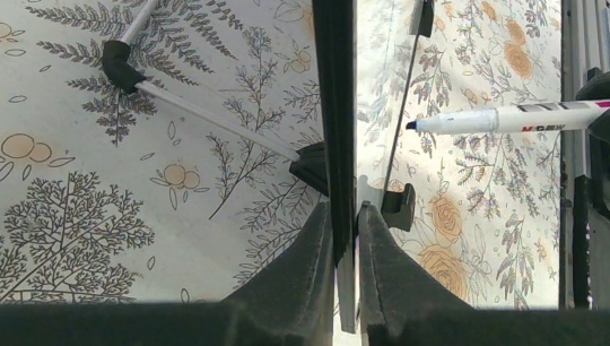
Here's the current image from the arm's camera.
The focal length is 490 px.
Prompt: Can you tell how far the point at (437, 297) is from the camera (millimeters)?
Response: Roughly 79 mm.

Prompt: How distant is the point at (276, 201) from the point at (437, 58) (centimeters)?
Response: Roughly 20.6 cm.

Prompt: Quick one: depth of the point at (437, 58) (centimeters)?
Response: Roughly 37.8 cm.

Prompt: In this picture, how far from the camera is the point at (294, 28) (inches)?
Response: Roughly 12.0 in.

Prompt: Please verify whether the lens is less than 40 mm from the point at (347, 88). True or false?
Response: False.

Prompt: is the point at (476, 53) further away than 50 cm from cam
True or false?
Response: False.

